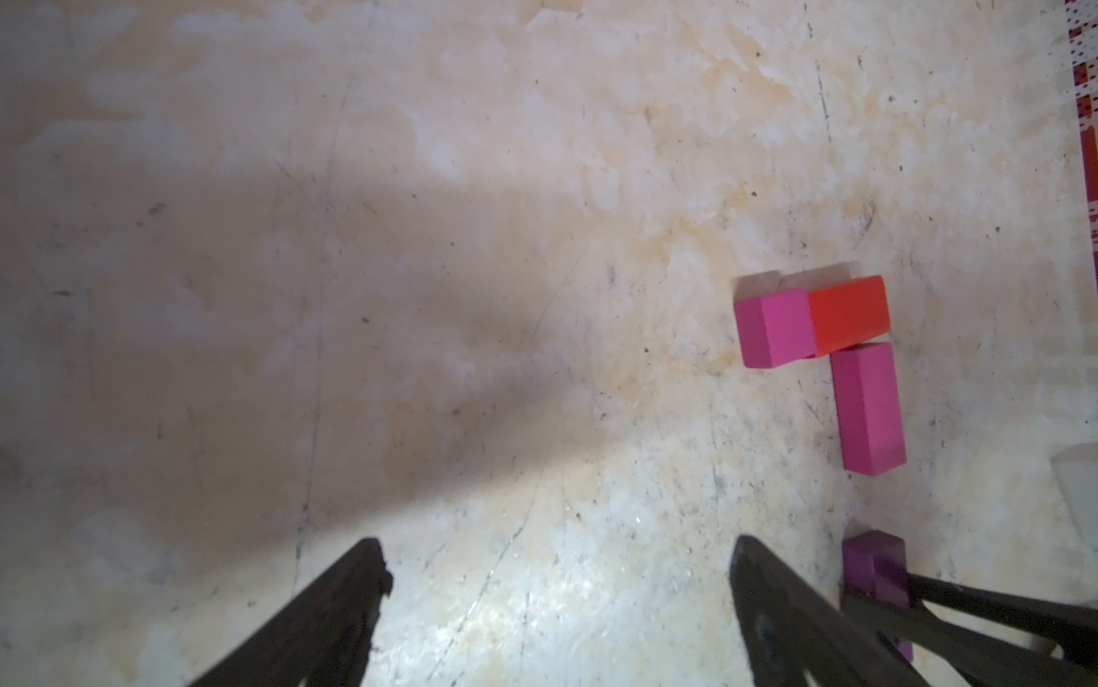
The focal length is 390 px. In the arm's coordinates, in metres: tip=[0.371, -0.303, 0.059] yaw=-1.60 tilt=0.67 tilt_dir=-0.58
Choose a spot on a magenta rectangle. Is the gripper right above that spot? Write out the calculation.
Magenta rectangle: at (870, 410)
Going straight down, the gripper lands at: (504, 503)
Offset right in the picture ≈ 0.184 m
Offset up in the picture ≈ 0.025 m
Picture right, in the arm's axes = (cos(yaw), sin(yaw)) = (cos(-1.60), sin(-1.60)) = (-0.029, -1.000)
Picture up, in the arm's axes = (-sin(yaw), cos(yaw)) = (1.000, -0.029)
Move = offset right * picture right + offset up * picture up = 0.184 * (-0.029, -1.000) + 0.025 * (1.000, -0.029) = (0.020, -0.185) m
New position = tip + move = (0.371, -0.303) + (0.020, -0.185) = (0.391, -0.488) m
Length of the move = sqrt(0.020^2 + (-0.185)^2) = 0.186 m
Lined up (within 0.02 m)? 0.186 >= 0.02, so no
